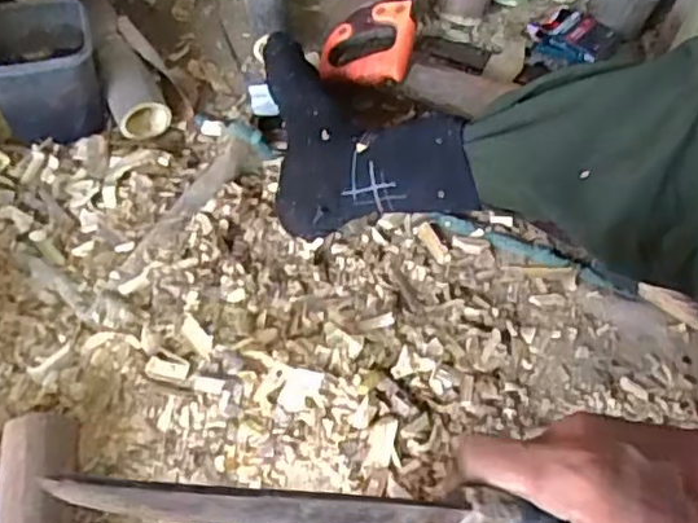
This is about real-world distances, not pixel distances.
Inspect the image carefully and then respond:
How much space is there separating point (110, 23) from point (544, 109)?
0.54 meters

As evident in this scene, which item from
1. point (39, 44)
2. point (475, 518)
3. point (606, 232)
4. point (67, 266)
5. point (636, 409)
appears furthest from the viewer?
point (39, 44)

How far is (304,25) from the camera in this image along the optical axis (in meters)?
0.90

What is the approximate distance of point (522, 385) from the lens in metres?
0.65

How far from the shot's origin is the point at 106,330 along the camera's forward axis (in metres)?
0.67

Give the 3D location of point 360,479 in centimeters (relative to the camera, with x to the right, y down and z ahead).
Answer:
(1.1, 16.6, 60.4)

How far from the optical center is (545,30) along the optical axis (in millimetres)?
872

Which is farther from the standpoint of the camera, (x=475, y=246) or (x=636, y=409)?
(x=475, y=246)

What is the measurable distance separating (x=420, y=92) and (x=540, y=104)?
248 mm

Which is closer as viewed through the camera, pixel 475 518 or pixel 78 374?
pixel 475 518

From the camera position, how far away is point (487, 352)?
2.170ft

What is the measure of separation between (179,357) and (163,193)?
0.19 m

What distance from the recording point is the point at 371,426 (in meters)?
0.62

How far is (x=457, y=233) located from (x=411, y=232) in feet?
0.15

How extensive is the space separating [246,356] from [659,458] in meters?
0.39

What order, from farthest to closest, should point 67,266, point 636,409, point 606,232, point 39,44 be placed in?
point 39,44 → point 67,266 → point 636,409 → point 606,232

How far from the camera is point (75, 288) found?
0.70 metres

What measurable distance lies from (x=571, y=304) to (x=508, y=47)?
0.35 metres

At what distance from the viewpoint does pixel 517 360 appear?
66.2 cm

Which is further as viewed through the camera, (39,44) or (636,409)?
(39,44)

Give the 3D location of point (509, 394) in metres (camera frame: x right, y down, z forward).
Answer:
(0.140, 0.111, 0.646)

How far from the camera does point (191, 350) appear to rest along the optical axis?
0.66 metres

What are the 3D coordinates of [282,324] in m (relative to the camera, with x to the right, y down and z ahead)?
(-0.057, 0.052, 0.677)
